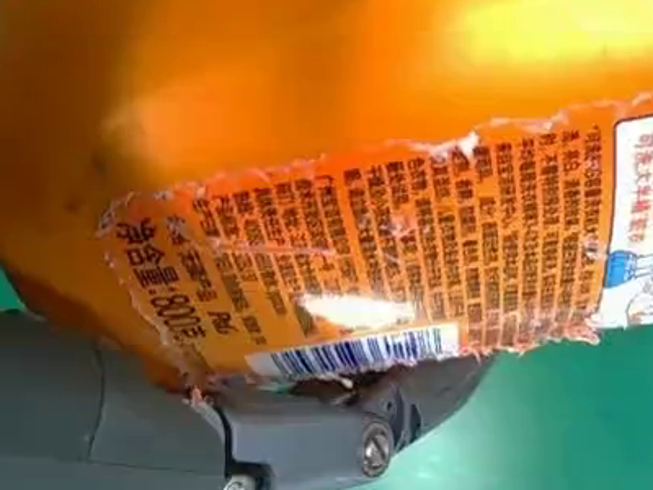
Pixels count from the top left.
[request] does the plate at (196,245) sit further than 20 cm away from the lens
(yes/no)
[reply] not found
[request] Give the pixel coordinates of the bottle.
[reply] (546,44)
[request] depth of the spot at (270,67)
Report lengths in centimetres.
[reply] 8.5
